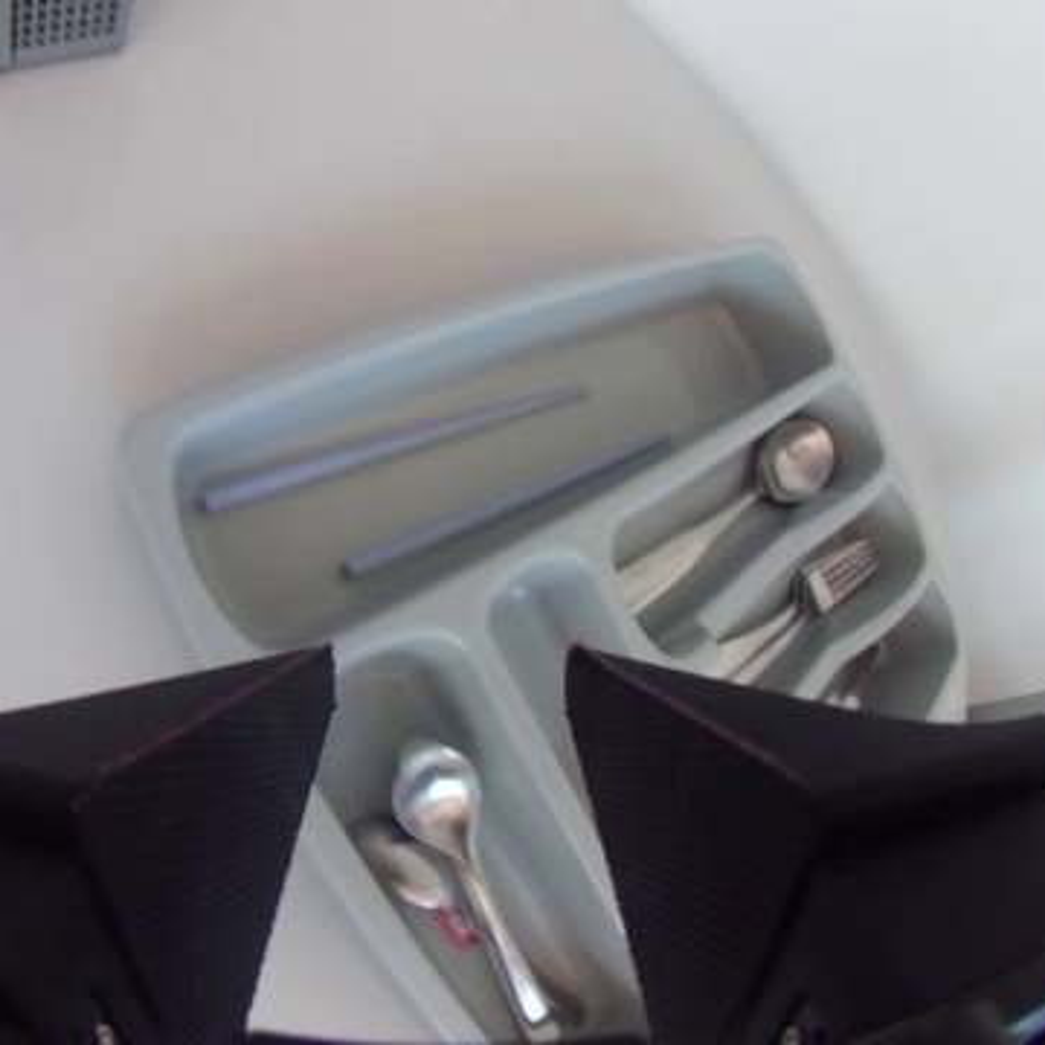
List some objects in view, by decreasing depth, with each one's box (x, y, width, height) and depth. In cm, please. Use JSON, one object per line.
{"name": "silver metal spoon", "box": [615, 418, 221, 197], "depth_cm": 33.0}
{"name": "silver metal fork", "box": [711, 540, 169, 145], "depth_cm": 32.4}
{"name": "gray chopstick", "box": [197, 383, 392, 131], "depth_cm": 22.6}
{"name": "gray chopstick", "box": [340, 433, 331, 148], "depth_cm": 22.5}
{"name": "silver metal spoon", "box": [392, 737, 168, 302], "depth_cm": 19.7}
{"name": "gray cutlery tray", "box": [122, 244, 842, 795], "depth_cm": 18.9}

